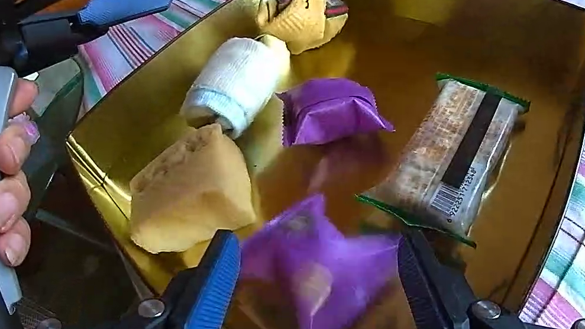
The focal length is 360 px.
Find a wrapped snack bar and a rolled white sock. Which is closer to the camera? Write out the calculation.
Wrapped snack bar: at (455, 154), depth: about 16.7 cm
Rolled white sock: at (236, 89), depth: about 21.7 cm
Comparison: 16.7 < 21.7
Closer to the camera: wrapped snack bar
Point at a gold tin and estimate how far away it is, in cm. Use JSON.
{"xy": [556, 60], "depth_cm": 21.8}
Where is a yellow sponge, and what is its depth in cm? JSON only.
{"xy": [189, 196], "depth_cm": 16.2}
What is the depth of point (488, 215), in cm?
17.2
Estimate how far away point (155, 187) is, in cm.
17.8
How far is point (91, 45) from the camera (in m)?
0.419
